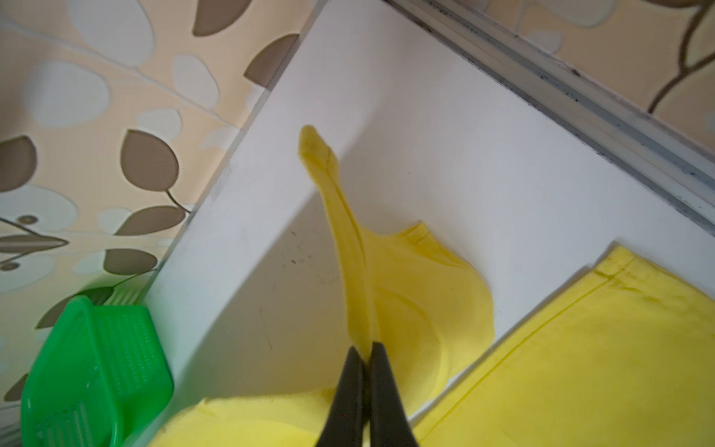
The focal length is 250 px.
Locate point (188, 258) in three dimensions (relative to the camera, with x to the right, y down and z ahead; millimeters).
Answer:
(-331, 73, 469)

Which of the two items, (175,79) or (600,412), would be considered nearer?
(600,412)

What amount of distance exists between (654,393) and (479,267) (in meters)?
0.150

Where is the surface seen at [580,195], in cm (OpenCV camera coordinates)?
(19.3, -1.8, 22.6)

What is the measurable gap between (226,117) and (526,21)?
436mm

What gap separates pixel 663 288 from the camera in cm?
20.0

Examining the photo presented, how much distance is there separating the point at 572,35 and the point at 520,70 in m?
0.049

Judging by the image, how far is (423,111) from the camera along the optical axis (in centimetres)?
29.2

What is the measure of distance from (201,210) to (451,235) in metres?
0.441

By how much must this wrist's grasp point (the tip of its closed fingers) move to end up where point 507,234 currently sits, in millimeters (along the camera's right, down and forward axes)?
(141, -34, 155)

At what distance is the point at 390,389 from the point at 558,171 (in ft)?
0.830

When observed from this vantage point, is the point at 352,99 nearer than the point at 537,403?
No

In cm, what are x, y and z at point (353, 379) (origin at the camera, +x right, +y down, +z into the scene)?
(-0.3, 4.5, 7.4)

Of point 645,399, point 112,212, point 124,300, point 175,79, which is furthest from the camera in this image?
point 124,300

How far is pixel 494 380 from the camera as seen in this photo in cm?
24.6

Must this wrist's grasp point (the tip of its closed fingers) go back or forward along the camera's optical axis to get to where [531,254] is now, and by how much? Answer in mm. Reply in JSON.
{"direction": "forward", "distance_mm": 145}

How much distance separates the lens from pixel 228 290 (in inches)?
16.41

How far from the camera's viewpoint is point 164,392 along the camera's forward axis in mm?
444

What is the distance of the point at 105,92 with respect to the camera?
303 mm

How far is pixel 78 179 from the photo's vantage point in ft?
1.131

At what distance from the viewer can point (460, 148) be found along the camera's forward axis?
27.3cm

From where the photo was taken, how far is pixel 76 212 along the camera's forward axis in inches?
14.66

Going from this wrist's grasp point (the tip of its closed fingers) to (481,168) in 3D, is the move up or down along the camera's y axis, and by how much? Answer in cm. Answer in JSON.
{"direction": "up", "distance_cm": 9.8}

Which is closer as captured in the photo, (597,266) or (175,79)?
(597,266)

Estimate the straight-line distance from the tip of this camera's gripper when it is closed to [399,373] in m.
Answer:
0.046

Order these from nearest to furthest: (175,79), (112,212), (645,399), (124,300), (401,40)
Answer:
(645,399) < (401,40) < (175,79) < (112,212) < (124,300)

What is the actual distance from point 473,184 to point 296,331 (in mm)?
291
